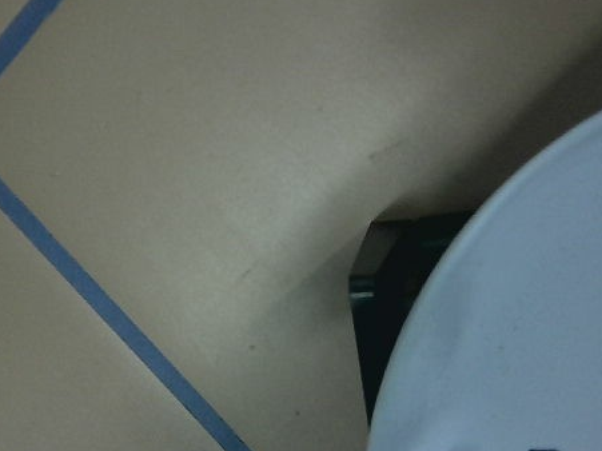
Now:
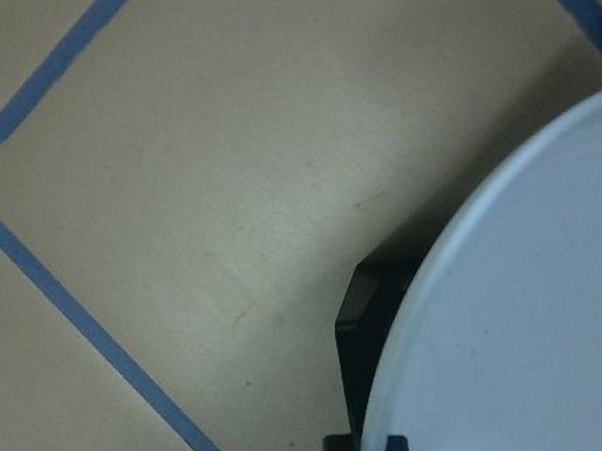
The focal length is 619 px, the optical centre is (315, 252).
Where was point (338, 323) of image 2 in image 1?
[352, 279]
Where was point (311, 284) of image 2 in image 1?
[321, 242]
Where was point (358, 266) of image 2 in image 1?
[372, 223]
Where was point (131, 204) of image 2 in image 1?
[128, 152]
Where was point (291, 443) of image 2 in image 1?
[296, 411]
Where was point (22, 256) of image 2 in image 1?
[13, 207]
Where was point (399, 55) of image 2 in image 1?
out of view
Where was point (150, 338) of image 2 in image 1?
[148, 296]
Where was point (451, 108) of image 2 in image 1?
[479, 48]
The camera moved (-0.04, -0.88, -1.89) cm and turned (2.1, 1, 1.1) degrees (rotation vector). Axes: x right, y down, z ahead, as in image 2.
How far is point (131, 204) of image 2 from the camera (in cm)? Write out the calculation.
Match in image 1: (128, 152)
Lens distortion: small
Without the rotation = (128, 152) rotated by (-2.1, -1, -1.1) degrees = (115, 178)
Disparity in y = 178 − 204 = -26 px
Pixels from centre = 178 − 252 = -74 px
Depth = (focal length × move down − pixels from centre × move ahead) ÷ disparity = (619 × (-0.88) − (-74) × (-1.89)) ÷ (-26) = (-544.72 − 139.86) ÷ (-26) = -684.58 ÷ (-26) = 26.3 cm
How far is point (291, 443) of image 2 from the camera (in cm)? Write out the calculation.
Match in image 1: (296, 411)
Lens distortion: small
Without the rotation = (296, 411) rotated by (-2.1, -1, -1.1) degrees = (288, 436)
Disparity in y = 436 − 443 = -7 px, too small to triangulate
Estimated depth ≈ 27.5 cm
